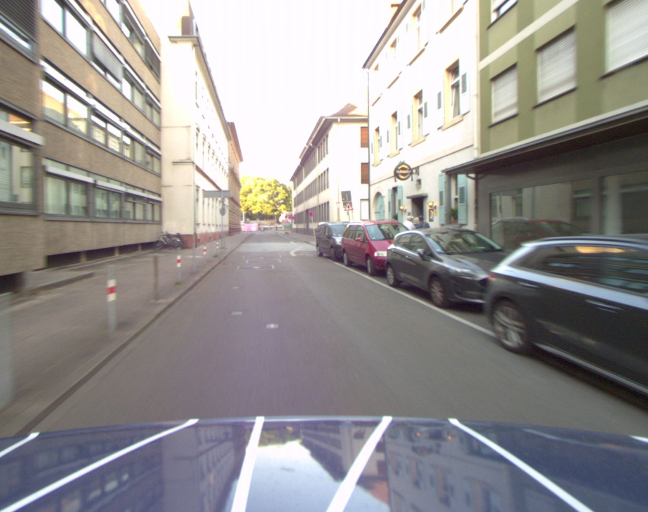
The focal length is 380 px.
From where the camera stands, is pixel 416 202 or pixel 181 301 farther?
pixel 416 202

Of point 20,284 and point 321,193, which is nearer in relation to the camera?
point 20,284

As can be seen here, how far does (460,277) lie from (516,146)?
5.85m

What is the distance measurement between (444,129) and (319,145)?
30839mm

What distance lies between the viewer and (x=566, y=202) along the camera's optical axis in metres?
13.2

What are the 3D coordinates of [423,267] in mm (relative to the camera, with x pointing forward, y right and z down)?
(8094, 1889, 201)

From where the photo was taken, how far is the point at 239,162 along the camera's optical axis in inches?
2881

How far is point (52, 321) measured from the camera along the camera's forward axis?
5850 millimetres

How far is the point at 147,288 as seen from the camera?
952 centimetres

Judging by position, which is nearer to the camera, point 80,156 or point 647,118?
point 647,118

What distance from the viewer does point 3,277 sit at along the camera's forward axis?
18.9ft

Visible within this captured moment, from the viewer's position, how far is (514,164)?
10303 mm

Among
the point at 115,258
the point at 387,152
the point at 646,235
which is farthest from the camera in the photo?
the point at 387,152

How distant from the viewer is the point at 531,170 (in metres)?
10.5

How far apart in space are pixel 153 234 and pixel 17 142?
52.6ft

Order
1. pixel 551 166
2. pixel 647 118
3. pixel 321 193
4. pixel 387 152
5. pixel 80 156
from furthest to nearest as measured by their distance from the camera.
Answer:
pixel 321 193
pixel 387 152
pixel 80 156
pixel 551 166
pixel 647 118

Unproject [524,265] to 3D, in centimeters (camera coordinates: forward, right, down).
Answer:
(504, 233, 9)

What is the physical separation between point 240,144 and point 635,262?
67570 mm

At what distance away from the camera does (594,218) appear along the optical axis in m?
8.82

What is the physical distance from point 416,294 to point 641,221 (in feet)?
28.9

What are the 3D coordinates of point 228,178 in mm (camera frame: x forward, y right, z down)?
(50114, -13583, -10781)

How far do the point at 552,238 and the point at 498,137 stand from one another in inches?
149

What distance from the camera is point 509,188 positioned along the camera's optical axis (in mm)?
11323
